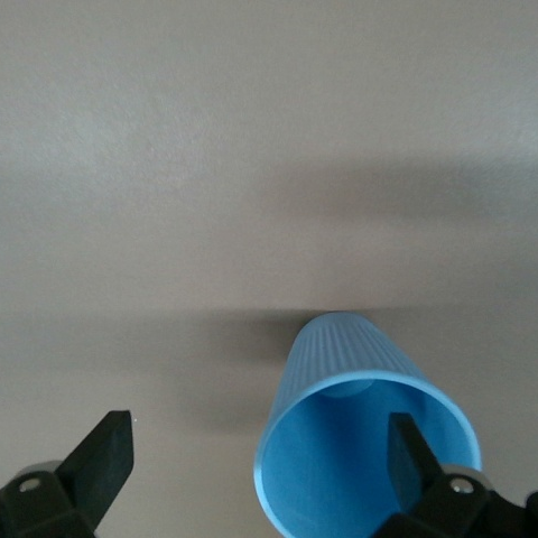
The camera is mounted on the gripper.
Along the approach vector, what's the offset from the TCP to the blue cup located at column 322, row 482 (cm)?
3.3 centimetres

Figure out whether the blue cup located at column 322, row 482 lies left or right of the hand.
right

